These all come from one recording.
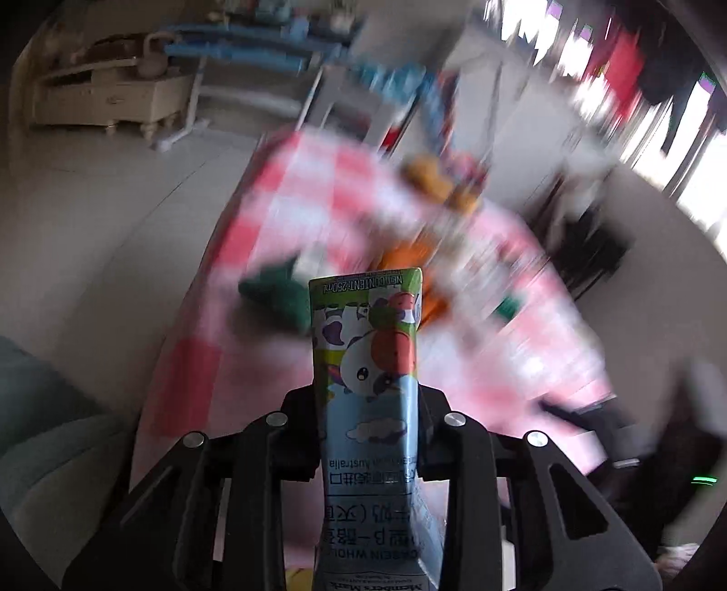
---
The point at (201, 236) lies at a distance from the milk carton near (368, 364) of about 82 centimetres.
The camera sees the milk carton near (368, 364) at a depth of 8 centimetres.
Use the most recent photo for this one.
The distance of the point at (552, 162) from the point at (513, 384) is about 147 centimetres.
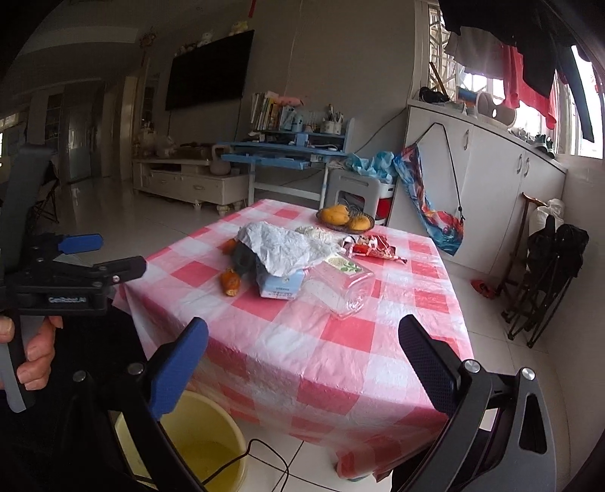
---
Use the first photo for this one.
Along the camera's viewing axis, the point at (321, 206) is 26 centimetres out.
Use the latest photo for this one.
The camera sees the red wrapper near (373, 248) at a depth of 40 centimetres.
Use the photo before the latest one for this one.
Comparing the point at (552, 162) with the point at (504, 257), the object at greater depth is the point at (552, 162).
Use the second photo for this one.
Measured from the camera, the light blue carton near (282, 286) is 27 centimetres away.
